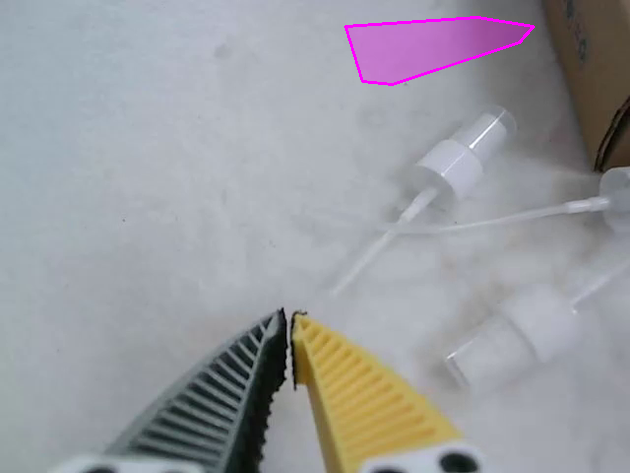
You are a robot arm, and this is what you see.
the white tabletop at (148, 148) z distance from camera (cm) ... 24.4
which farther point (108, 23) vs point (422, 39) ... point (108, 23)
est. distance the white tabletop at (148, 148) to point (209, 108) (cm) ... 4.0
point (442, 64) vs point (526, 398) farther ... point (442, 64)
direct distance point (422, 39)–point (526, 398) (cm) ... 17.1
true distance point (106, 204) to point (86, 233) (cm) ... 1.8
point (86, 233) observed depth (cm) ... 23.2
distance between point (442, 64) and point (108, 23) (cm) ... 22.2
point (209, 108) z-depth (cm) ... 24.3
